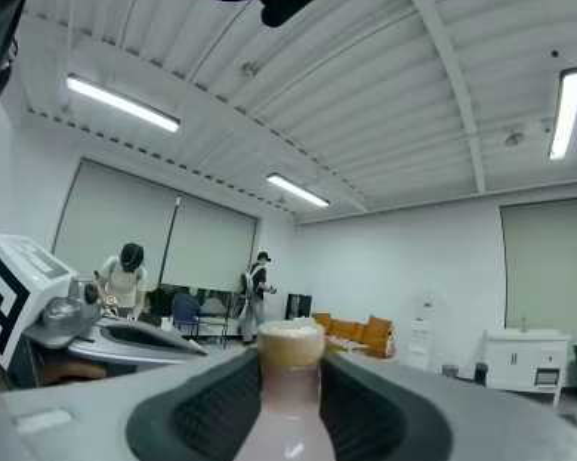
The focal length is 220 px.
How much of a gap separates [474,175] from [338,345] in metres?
3.582

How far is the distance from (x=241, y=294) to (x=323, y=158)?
342.2cm

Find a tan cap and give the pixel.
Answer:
[292,345]

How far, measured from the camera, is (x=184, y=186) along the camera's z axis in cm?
412.3

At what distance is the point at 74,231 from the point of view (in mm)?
2912

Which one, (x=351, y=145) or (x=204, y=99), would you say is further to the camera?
(x=351, y=145)

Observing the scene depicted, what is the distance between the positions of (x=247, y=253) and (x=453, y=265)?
4.201 m

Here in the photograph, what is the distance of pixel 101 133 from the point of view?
291.5 cm

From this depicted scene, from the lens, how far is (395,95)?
1.951m

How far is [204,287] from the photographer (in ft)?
14.517

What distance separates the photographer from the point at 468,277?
2.962 meters

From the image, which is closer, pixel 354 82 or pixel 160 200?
pixel 354 82

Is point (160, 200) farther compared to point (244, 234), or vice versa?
point (244, 234)

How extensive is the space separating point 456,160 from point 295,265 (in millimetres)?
4268

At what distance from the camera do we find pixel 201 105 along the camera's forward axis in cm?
218.5

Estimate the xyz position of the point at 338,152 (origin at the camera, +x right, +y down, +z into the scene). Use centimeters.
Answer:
(70.4, -110.9, 308.0)

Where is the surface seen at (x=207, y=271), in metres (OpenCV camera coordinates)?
(-1.706, 0.852, 4.511)

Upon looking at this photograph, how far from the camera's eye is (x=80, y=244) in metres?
2.966
